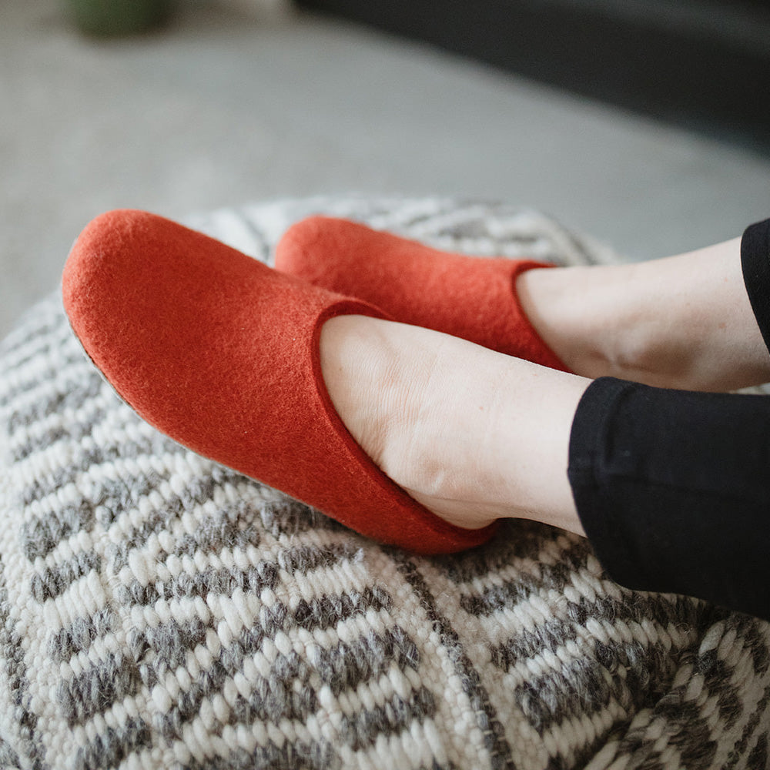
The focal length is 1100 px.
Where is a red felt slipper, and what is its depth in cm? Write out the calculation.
Location: (232, 368)
Opposite edges: (82, 236), (457, 550)
Span in pixels = sqrt((457 - 82)^2 + (550 - 236)^2) = 489 px
True span: about 23.5 cm
Distance from the camera = focal length * true span / span in pixels = 1100 * 23.5 / 489 = 52.9 cm
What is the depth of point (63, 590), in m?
0.50
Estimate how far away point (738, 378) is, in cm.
54.8
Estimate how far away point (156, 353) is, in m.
0.53
